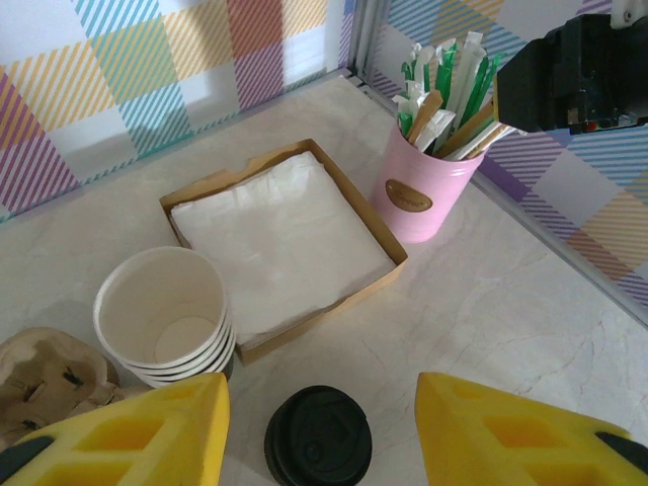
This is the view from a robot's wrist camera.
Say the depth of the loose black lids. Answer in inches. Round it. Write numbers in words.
Thirteen inches.
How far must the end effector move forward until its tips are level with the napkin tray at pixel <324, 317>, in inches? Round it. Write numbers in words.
Eleven inches.
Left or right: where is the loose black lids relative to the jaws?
Left.
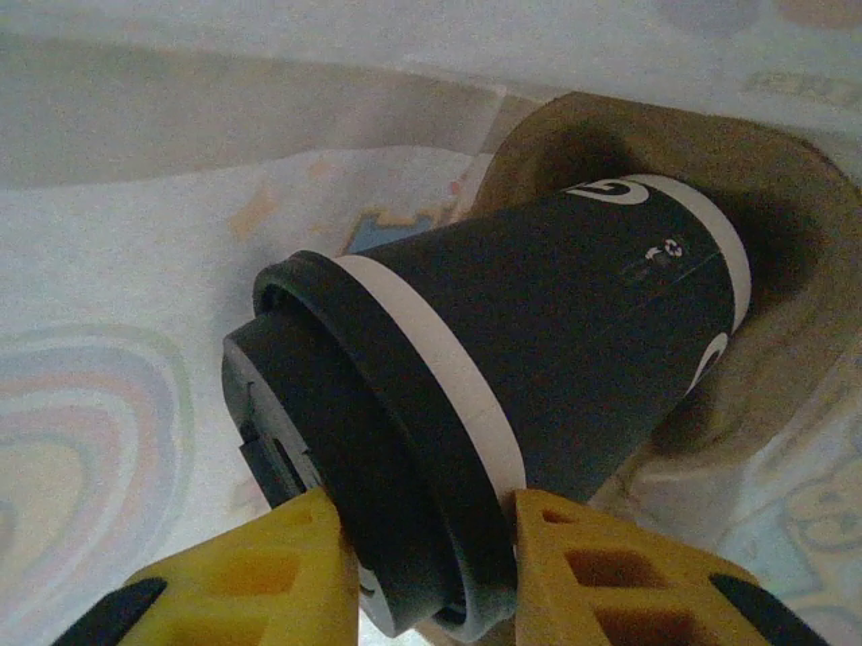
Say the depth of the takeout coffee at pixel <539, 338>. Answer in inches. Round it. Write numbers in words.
Four inches.
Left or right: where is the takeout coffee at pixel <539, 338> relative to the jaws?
Right.
